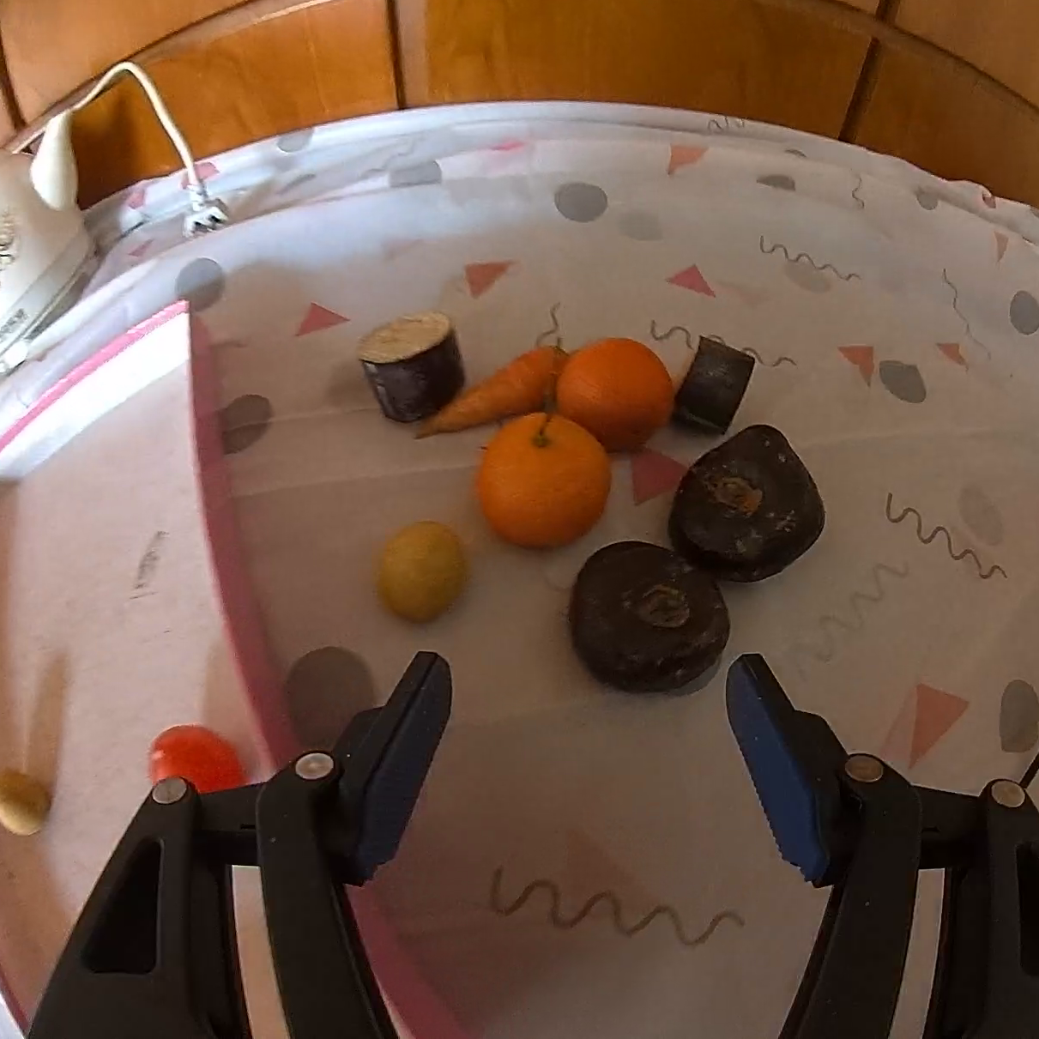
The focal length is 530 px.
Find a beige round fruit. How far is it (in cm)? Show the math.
Pixel: (421, 572)
Edge pixels: (390, 539), (453, 602)
Size in the image = √((453 - 390)² + (602 - 539)²) = 89 px
Real size ≈ 2.5 cm
Distance from the camera = focal length · real size / size in the image = 530 · 2.5 / 89 = 14.9 cm
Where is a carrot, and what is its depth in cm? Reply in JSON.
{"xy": [516, 389], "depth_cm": 18.3}
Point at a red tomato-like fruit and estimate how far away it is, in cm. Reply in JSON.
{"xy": [193, 754], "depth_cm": 9.9}
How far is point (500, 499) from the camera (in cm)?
15.0
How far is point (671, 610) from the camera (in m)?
0.14
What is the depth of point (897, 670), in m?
0.15
